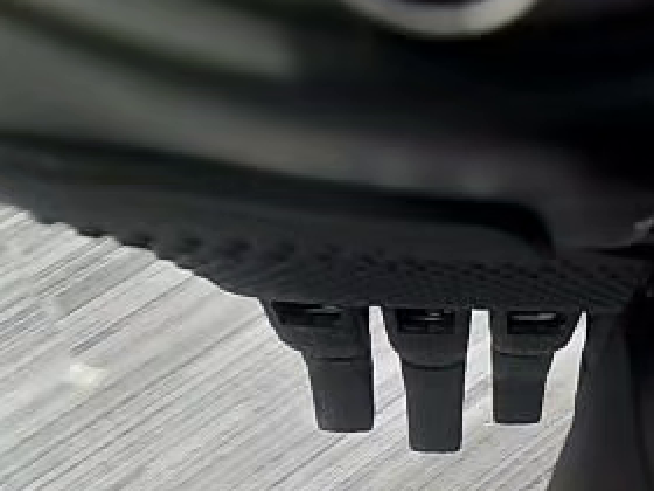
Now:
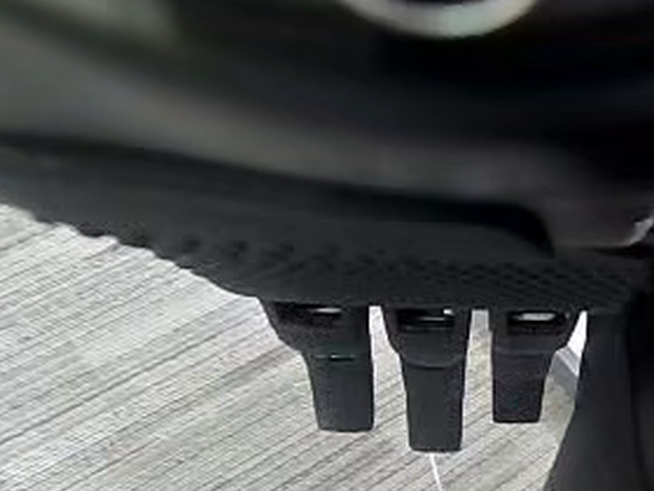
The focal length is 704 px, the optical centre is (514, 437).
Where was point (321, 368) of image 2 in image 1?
on the gripper
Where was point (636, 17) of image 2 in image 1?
on the gripper
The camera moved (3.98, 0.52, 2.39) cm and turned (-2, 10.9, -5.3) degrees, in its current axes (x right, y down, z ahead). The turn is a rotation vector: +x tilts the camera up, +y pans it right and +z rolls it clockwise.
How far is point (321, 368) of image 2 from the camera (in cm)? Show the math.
Same point in image 1: it moves with the camera, so can't triangulate
Estimated depth ≈ 14.0 cm
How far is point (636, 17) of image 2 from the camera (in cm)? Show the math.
Same point in image 1: it moves with the camera, so can't triangulate
Estimated depth ≈ 4.4 cm
